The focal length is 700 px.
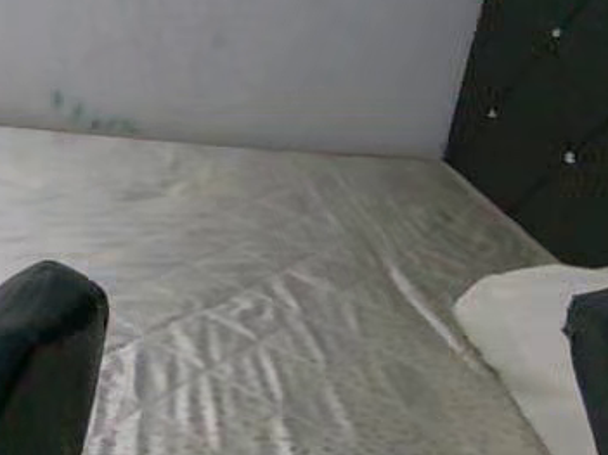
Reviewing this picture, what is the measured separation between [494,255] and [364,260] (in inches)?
9.45

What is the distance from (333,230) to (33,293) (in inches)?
42.49

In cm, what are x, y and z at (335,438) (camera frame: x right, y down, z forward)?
(3.1, 21.1, 69.6)

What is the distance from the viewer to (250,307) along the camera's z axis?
2.947ft

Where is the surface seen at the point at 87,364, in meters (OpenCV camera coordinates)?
(-0.028, 0.018, 0.089)

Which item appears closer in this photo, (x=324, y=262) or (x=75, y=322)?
(x=75, y=322)

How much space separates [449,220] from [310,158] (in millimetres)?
334

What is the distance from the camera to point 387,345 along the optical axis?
2.871 ft

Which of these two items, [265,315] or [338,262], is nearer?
[265,315]

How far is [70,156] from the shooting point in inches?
49.87

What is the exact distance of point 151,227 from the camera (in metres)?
1.063

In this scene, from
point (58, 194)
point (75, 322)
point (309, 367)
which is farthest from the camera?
point (58, 194)

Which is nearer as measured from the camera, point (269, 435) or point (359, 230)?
point (269, 435)

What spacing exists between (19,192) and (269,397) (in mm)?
586

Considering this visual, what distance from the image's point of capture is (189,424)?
26.61 inches

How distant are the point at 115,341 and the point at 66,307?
2.392 feet

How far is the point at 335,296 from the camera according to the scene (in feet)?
3.154

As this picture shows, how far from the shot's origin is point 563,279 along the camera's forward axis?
848 mm

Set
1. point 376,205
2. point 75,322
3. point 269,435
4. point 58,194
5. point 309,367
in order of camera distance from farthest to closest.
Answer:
point 376,205
point 58,194
point 309,367
point 269,435
point 75,322

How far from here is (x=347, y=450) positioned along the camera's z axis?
0.683m

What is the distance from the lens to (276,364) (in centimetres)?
79.5

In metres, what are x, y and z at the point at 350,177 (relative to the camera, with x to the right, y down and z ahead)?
(0.091, -0.096, 1.406)

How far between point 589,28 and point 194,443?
926 millimetres
